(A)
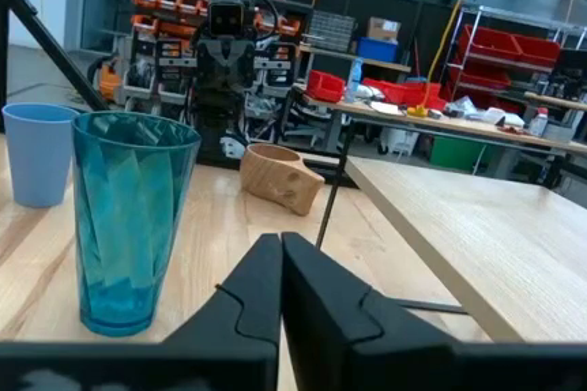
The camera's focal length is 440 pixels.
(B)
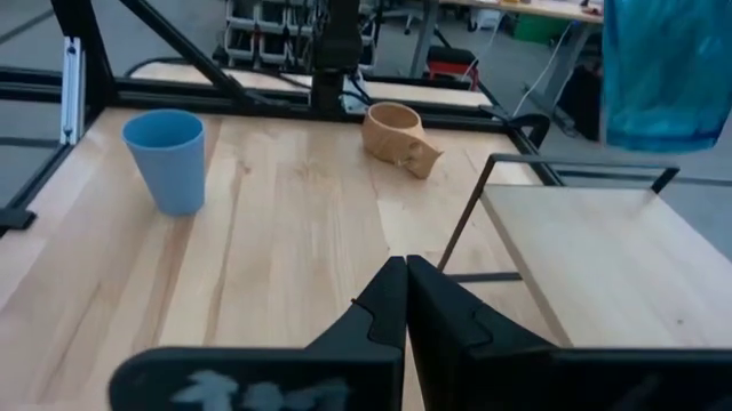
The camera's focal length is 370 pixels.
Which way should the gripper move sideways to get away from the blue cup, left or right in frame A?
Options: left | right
right

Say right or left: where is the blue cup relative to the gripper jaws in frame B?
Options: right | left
left

